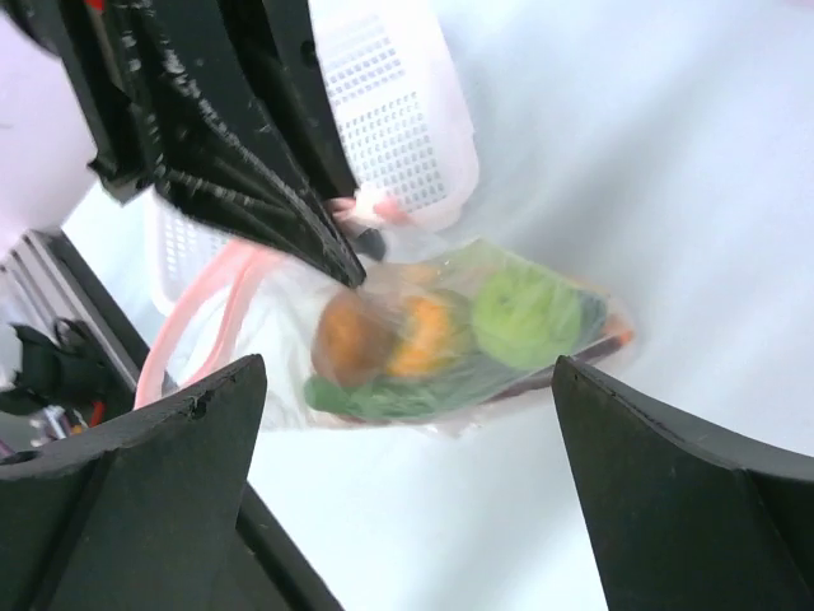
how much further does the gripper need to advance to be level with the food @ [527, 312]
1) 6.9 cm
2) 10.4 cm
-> 2
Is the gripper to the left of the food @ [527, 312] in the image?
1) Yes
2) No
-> 1
